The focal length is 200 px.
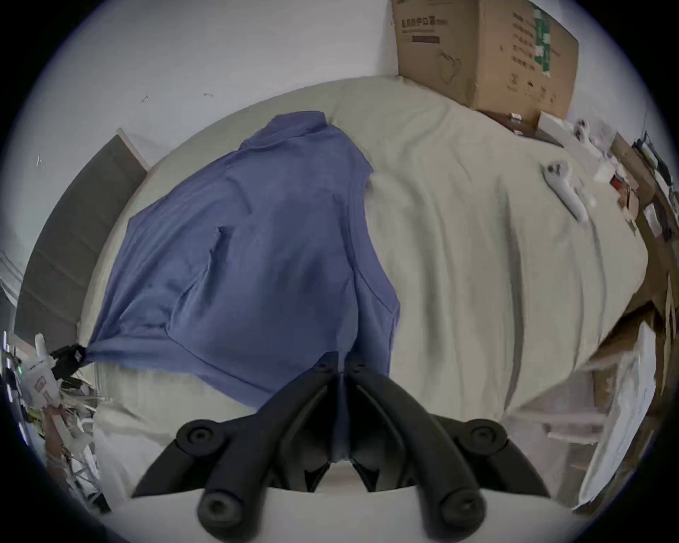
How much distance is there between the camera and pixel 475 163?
225mm

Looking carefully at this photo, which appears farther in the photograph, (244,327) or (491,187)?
(491,187)

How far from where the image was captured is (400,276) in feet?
0.542

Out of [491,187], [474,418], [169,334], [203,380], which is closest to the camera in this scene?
[474,418]

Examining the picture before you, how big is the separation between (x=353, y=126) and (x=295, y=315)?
14.20 inches

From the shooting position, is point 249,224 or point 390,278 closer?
point 390,278

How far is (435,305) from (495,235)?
0.109 meters

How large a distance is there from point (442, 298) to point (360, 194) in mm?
141

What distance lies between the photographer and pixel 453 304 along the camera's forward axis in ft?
0.475

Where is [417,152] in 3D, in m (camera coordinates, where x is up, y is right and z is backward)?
(0.176, 0.116, -0.249)

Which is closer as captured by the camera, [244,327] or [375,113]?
[244,327]

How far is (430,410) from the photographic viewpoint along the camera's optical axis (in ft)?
0.371

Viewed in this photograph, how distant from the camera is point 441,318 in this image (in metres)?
0.142

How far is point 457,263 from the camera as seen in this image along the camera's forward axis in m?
0.160

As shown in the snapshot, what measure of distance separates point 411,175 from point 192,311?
0.309 m

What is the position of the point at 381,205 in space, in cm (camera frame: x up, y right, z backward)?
(7.2, 4.5, -20.7)

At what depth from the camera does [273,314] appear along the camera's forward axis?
0.171 m

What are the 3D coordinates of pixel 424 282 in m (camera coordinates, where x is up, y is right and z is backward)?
(-0.009, 0.071, -0.158)

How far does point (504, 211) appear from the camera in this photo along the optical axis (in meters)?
0.178

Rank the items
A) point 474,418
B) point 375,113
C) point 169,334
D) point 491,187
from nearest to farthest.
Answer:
point 474,418, point 169,334, point 491,187, point 375,113

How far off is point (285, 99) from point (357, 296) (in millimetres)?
843

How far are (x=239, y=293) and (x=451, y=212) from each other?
23.8 cm

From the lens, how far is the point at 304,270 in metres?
0.184
